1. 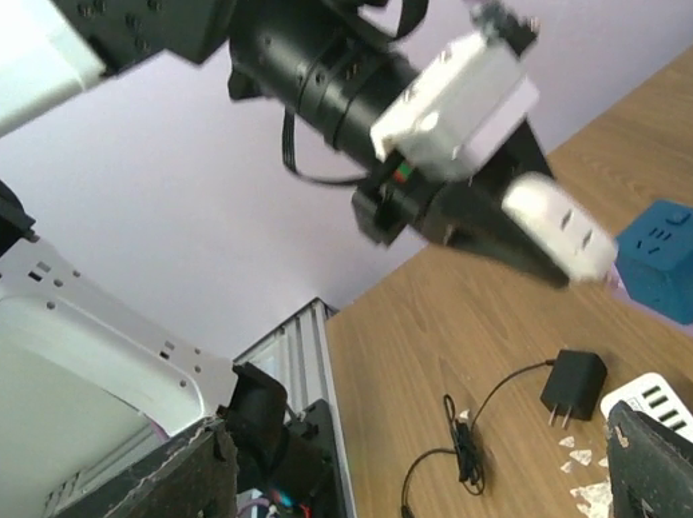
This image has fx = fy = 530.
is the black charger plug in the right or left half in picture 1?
right

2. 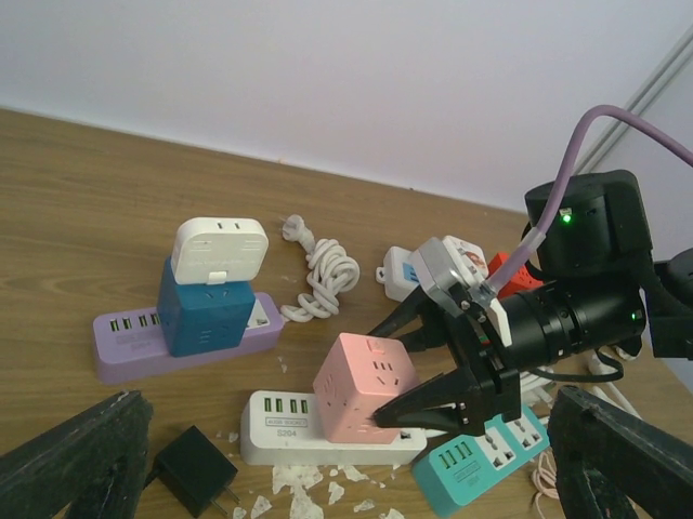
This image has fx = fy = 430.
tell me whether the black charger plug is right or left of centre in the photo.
left

